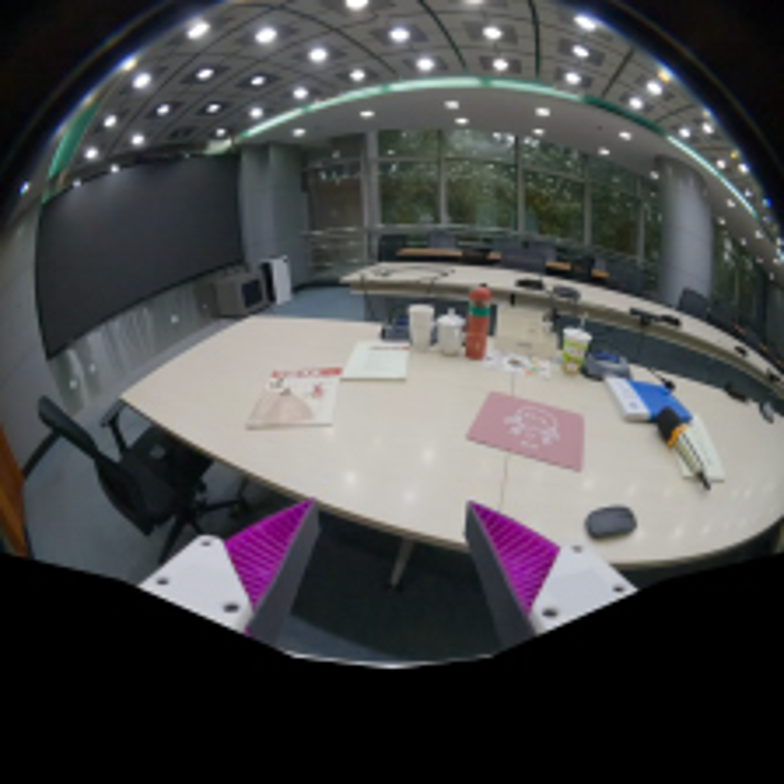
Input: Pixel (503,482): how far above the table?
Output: 0mm.
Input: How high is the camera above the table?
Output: 417mm.
